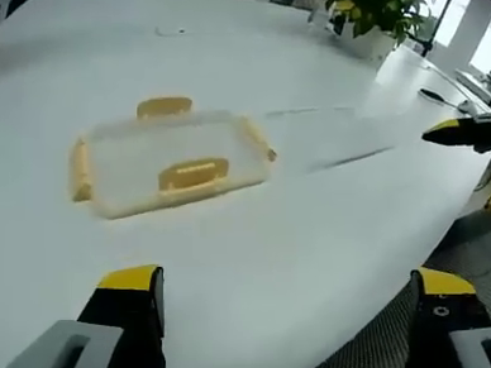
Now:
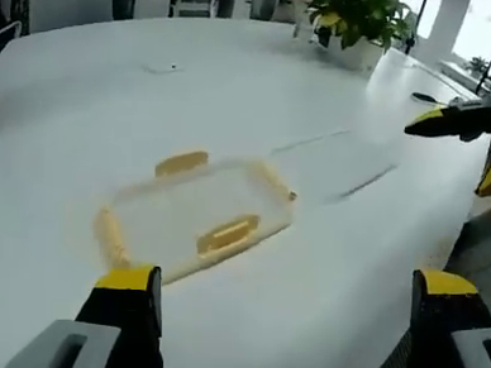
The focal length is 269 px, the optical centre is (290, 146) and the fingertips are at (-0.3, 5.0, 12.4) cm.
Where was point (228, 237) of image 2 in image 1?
[192, 176]
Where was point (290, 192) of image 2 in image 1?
[269, 150]
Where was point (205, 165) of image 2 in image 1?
[188, 112]
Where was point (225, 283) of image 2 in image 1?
[184, 227]
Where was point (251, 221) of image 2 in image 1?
[218, 165]
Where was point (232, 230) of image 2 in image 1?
[196, 169]
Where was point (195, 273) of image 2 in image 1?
[155, 211]
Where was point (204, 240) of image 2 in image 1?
[165, 175]
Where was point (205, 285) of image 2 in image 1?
[161, 223]
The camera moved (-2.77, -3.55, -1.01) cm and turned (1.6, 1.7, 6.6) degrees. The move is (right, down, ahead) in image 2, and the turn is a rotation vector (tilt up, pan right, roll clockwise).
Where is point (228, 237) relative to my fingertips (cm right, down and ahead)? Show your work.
Same point in image 1: (192, 176)
Lens distortion: small
Without the rotation = (192, 176) rotated by (-1.6, -1.7, -6.6) degrees = (187, 196)
Parallax in x = 187 - 228 = -41 px
Pixels from centre = 187 - 290 = -103 px
Depth = (focal length * move right - pixels from centre * move ahead) / parallax = (269 * (-2.77) - (-103) * (-1.01)) / (-41) = (-745.13 - 104.03) / (-41) = -849.16 / (-41) = 20.7 cm
Right of the camera: about -5.1 cm
Down from the camera: about 7.4 cm
From the fingertips = (right, down, depth) - fingertips = (-5.1, 7.4, 20.7) - (-0.3, 5.0, 12.4) = (-4.8, 2.4, 8.3) cm
Would the fingertips close on that exact spot? no
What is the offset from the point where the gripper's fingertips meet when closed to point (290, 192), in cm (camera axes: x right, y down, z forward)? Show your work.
Same point in image 1: (269, 150)
Lens distortion: small
Without the rotation = (269, 150) rotated by (-1.6, -1.7, -6.6) degrees = (262, 160)
Parallax in y = 160 - 192 = -32 px
Pixels from centre = 160 - 146 = 14 px
Depth = (focal length * move down - pixels from centre * move ahead) / parallax = (269 * (-3.55) - 14 * (-1.01)) / (-32) = (-954.95 - (-14.14)) / (-32) = -940.81 / (-32) = 29.4 cm
Right of the camera = (x - centre x) * depth / focal length = (290 - 290) * 29.4 / 269 = 0.0 cm
Down from the camera = (y - centre y) * depth / focal length = (192 - 146) * 29.4 / 269 = 5.0 cm
From the fingertips = (right, down, depth) - fingertips = (0.0, 5.0, 29.4) - (-0.3, 5.0, 12.4) = (0.3, 0.0, 17.0) cm
Would the fingertips close on that exact spot? no
